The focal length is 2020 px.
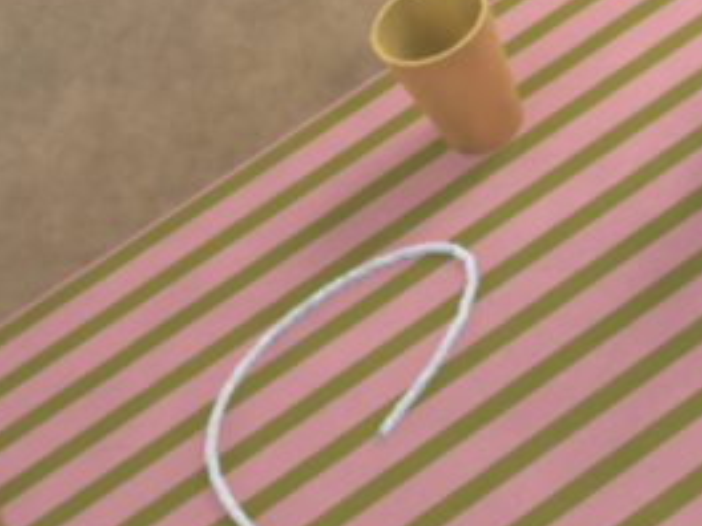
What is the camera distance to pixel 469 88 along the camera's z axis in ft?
3.769

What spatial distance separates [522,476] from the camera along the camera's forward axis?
1.035 meters

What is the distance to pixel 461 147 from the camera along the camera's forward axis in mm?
1194

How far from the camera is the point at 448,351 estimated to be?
3.632 ft

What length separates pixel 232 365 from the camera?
1170mm

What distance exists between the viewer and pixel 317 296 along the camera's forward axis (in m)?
1.169
